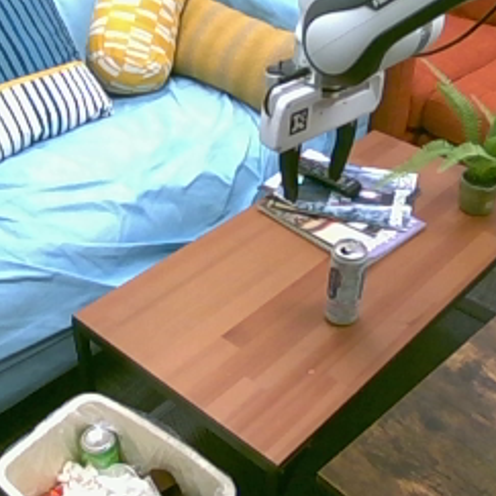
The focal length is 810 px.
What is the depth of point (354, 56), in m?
0.832
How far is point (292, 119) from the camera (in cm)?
99.8
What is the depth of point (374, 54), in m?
0.823
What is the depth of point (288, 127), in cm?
99.9
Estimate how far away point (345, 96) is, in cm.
105.4
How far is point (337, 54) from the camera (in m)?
0.837
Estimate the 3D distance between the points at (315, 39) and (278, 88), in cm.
13.7
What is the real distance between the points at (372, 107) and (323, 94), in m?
0.117
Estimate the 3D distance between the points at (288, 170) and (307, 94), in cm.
11.6
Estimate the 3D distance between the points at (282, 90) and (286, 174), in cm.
13.5
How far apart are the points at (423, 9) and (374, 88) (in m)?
0.313
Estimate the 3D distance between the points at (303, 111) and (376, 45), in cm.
20.3
